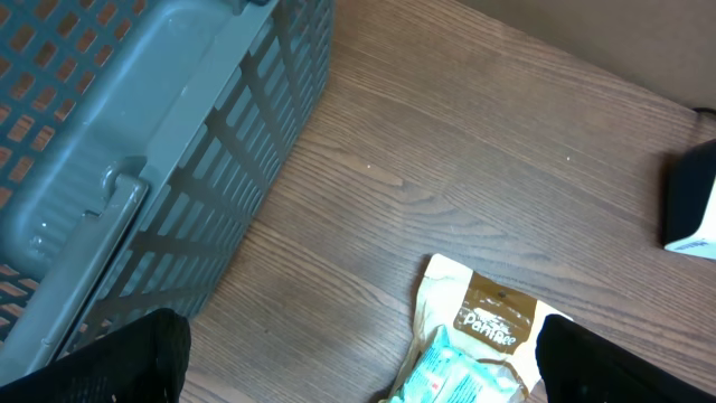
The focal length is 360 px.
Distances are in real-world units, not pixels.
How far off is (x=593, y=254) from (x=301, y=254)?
33.1 cm

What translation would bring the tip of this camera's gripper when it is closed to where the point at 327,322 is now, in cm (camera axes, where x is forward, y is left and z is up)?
(29.6, 3.3, -9.6)

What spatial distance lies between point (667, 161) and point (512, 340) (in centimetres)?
30.3

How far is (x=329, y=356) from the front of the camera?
15.13 inches

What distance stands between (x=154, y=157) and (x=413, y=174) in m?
0.31

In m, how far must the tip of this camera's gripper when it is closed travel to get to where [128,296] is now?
0.15

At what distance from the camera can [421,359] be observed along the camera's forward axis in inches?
13.61

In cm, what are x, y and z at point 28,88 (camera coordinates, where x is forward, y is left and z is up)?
(34.0, 31.2, 10.7)

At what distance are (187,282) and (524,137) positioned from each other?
1.299 feet

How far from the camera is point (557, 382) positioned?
0.09 metres

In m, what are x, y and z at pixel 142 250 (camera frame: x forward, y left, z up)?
(0.181, 0.108, -0.024)

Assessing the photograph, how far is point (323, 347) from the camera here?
1.267 ft

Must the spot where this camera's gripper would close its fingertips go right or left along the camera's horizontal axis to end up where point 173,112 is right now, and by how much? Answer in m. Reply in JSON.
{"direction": "left", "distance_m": 0.083}

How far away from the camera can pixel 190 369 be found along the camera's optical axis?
0.38 m

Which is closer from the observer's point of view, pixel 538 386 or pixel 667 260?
pixel 538 386

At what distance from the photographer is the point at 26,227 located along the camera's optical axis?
373 millimetres

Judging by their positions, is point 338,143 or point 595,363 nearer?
point 595,363

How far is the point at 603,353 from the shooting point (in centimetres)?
7.2

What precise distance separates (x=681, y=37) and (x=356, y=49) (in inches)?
14.20

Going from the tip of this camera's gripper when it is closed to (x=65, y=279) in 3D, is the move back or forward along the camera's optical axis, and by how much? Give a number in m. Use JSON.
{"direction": "forward", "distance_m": 0.044}

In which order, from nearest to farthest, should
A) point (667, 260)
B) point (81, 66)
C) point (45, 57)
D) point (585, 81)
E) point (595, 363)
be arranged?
point (595, 363) → point (45, 57) → point (81, 66) → point (667, 260) → point (585, 81)

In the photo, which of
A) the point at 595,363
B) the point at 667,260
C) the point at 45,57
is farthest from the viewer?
the point at 667,260

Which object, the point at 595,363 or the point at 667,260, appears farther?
the point at 667,260

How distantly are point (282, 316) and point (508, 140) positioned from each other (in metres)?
0.33

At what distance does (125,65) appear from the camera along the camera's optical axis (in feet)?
1.36

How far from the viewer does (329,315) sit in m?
0.39

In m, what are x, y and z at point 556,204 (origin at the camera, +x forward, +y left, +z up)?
(0.423, -0.231, -0.002)
